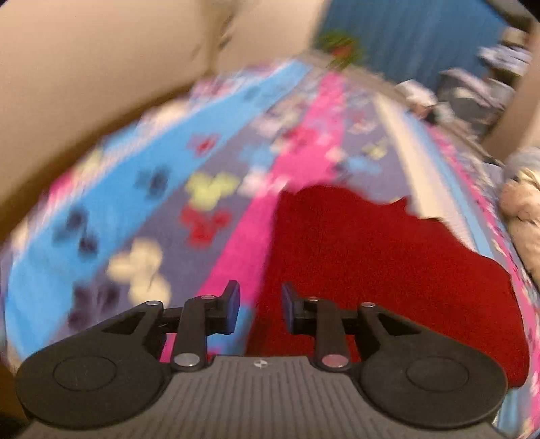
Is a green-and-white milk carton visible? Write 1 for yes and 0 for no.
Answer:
0
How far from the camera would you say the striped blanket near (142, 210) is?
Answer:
around 11 inches
